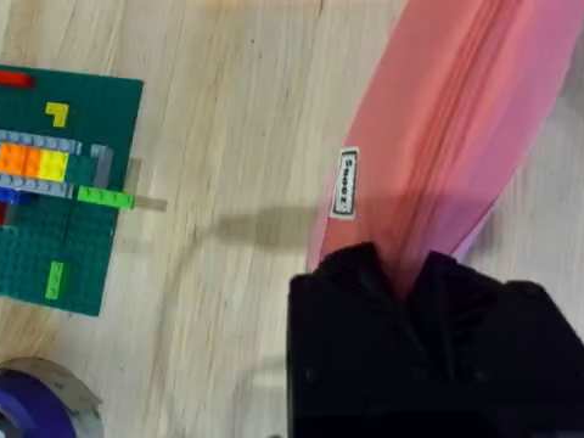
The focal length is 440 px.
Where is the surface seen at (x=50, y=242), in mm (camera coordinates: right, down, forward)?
(-163, 16, 295)

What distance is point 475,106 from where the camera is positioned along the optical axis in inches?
6.98

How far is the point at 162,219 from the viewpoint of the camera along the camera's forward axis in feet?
0.946

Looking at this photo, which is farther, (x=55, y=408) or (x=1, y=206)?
(x=1, y=206)

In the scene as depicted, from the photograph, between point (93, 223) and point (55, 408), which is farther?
point (93, 223)

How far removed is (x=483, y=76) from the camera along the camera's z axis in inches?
6.96

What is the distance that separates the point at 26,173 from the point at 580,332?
31.6cm

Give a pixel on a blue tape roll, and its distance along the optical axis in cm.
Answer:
(5, 408), 23.8 cm

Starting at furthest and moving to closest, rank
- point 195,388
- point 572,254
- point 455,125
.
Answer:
point 195,388, point 572,254, point 455,125

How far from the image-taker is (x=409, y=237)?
178 mm

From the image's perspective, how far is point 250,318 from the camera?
0.274m

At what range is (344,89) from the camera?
0.278 metres

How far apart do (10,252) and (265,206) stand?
181 mm

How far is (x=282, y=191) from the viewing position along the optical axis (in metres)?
0.278

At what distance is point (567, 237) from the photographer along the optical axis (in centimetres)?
25.1

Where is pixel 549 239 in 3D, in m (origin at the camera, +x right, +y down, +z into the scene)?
(0.144, 0.011, 0.253)

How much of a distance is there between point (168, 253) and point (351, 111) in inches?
5.80

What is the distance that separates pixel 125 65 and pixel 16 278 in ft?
0.537
